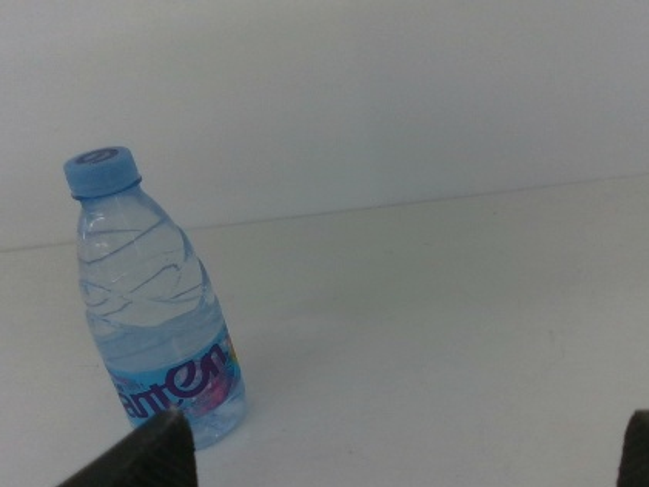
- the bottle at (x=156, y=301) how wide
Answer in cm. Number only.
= 6.3
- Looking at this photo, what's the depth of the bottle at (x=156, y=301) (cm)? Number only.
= 34.0
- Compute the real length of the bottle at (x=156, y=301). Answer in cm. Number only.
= 16.6
